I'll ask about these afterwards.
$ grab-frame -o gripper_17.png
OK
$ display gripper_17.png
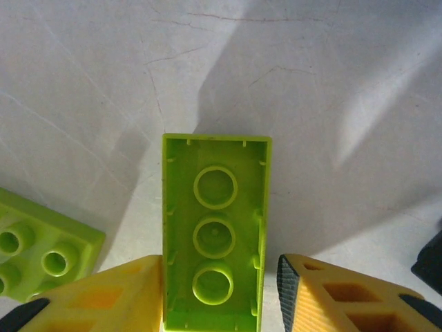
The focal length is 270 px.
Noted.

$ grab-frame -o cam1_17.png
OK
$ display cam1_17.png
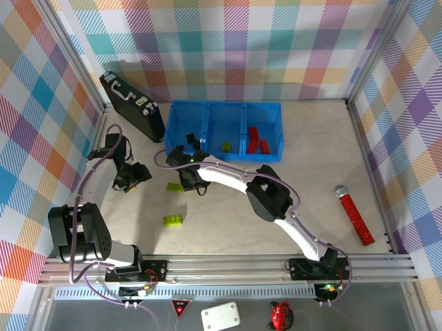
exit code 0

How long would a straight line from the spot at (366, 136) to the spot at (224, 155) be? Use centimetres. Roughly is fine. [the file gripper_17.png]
5 centimetres.
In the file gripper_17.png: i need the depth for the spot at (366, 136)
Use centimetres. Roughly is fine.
9 centimetres.
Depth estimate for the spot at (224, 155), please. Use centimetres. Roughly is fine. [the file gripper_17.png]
8 centimetres.
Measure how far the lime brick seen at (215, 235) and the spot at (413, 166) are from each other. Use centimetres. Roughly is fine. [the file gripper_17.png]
7 centimetres.
